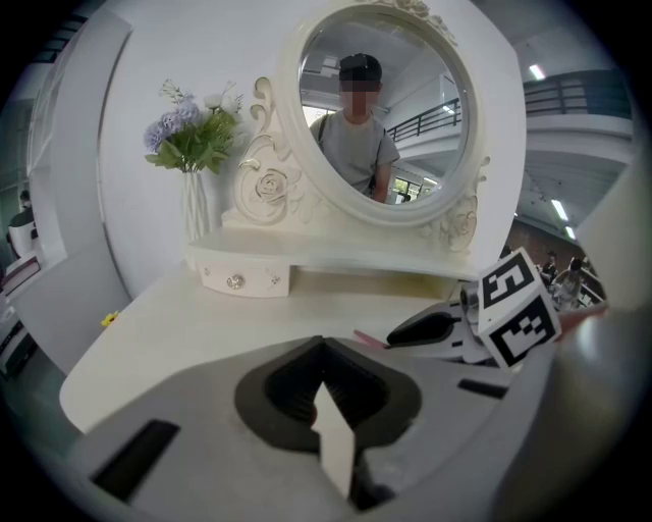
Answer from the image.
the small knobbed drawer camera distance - 9 inches
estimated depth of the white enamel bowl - No white enamel bowl in this image
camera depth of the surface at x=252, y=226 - 12 inches
